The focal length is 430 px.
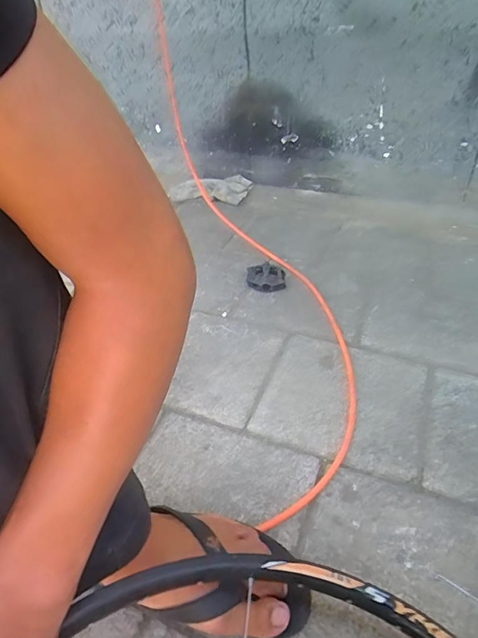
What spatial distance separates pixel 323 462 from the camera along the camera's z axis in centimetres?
56.9

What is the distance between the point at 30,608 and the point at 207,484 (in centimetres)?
29.5

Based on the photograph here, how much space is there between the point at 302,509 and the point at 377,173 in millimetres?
972

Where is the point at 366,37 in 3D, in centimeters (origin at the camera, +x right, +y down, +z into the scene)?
(18.3, -40.2, 61.0)

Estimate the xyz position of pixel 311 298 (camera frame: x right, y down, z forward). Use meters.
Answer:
(0.140, -0.039, 0.826)

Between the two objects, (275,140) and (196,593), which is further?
(275,140)

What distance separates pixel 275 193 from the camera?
1.14 m

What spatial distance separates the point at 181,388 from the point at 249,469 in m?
0.17

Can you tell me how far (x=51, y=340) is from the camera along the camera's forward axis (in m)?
0.27

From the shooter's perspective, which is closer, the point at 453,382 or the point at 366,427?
the point at 366,427

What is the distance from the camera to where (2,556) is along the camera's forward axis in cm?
27.0

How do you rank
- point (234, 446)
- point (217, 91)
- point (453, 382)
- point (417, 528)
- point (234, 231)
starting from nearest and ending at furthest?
point (417, 528), point (234, 446), point (453, 382), point (234, 231), point (217, 91)

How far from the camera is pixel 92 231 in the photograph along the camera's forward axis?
0.23 meters

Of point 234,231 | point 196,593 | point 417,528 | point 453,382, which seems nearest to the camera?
point 196,593

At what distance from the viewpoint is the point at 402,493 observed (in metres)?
0.54

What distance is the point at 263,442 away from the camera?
589mm

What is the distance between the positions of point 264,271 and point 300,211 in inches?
13.11

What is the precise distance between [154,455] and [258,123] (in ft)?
2.90

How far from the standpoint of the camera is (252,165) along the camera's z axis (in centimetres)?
120.9

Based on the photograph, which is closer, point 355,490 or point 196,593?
point 196,593

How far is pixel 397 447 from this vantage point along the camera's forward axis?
591 mm

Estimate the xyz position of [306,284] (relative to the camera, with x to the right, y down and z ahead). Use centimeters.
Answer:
(13.6, -6.8, 85.6)

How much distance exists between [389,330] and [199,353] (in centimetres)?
34.8
